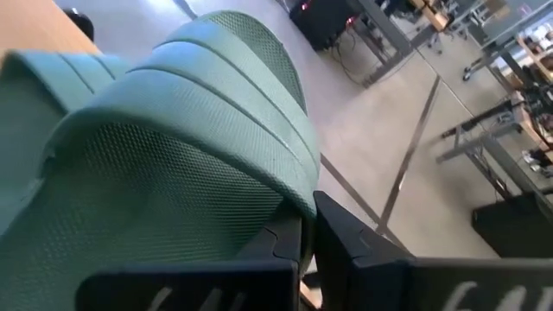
Tell me the distance from the viewpoint to the spot at (x=486, y=222).
a: 18 ft
b: 9 ft
c: 5 ft
Answer: b
Tell me the distance from the viewpoint to the spot at (x=426, y=195).
a: 9 ft
b: 5 ft
c: 17 ft
Answer: a
Tell me the distance from the viewpoint to the spot at (x=311, y=116).
a: 26 ft
b: 4 ft
c: 14 ft
d: 7 ft
Answer: d
Tell me the distance from the viewpoint to the spot at (x=347, y=137).
a: 8 ft
b: 24 ft
c: 14 ft
d: 41 ft
Answer: a
Tell me the distance from the viewpoint to the spot at (x=525, y=244).
a: 4 ft
b: 9 ft
Answer: b
